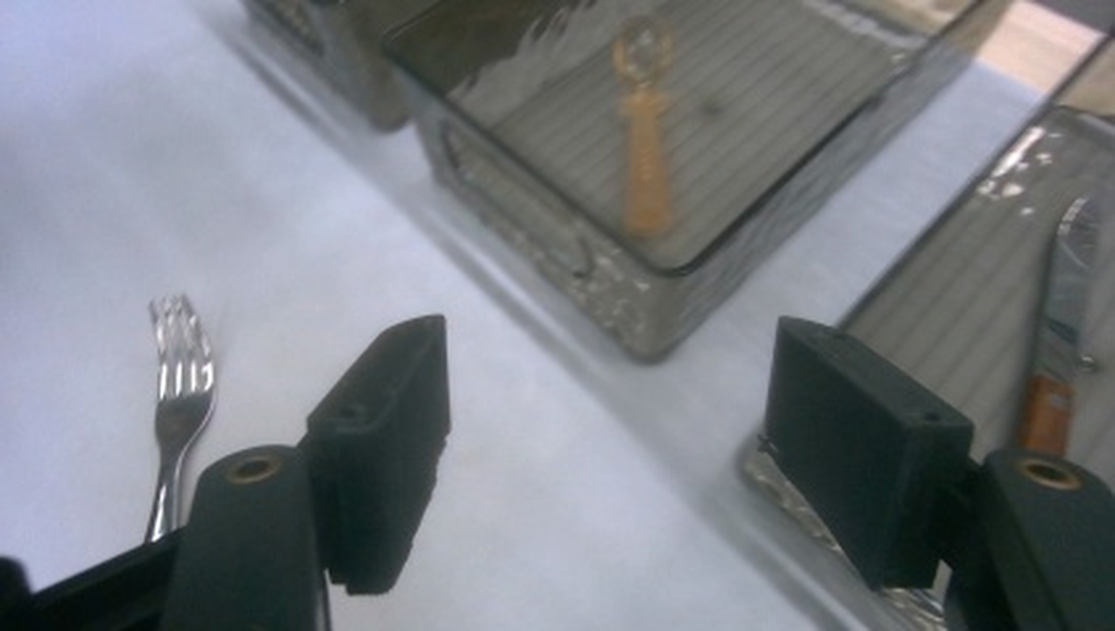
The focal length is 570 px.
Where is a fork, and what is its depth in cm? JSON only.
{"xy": [188, 374], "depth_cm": 24.5}
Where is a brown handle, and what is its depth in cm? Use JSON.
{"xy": [1042, 437], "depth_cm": 20.6}
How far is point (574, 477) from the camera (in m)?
0.218
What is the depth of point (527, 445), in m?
0.224
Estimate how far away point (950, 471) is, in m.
0.067
